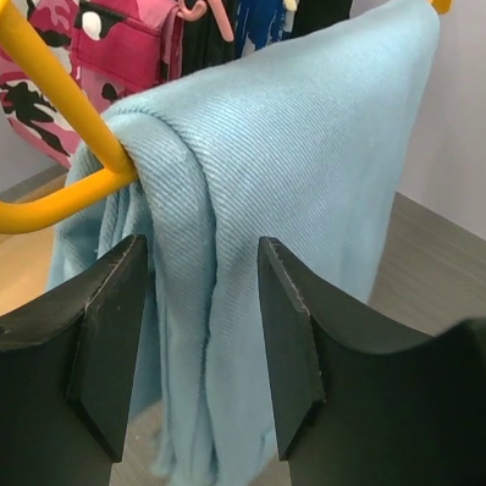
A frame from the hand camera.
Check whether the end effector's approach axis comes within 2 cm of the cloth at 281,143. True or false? false
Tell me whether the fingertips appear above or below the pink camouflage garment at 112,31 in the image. below
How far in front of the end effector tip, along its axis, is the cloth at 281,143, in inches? about 1.1 in
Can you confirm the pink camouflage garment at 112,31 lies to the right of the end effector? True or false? false
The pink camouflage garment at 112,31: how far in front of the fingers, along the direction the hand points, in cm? about 31.1 cm
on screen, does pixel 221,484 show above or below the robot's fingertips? below
